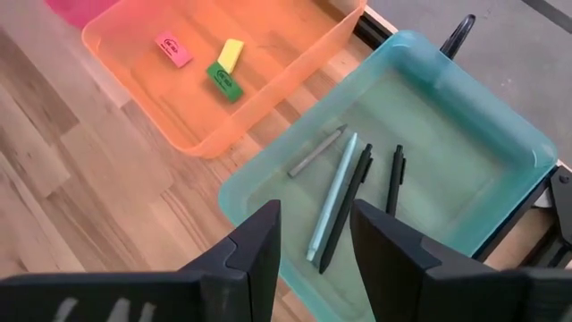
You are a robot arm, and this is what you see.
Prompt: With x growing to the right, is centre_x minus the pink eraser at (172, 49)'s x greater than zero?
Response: Yes.

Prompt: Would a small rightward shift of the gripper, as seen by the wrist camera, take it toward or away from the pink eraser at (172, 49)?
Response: Away from.

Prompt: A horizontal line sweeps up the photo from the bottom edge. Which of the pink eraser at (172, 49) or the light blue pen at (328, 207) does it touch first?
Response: The light blue pen.

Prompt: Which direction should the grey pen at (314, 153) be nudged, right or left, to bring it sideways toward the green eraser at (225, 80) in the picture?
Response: Left.

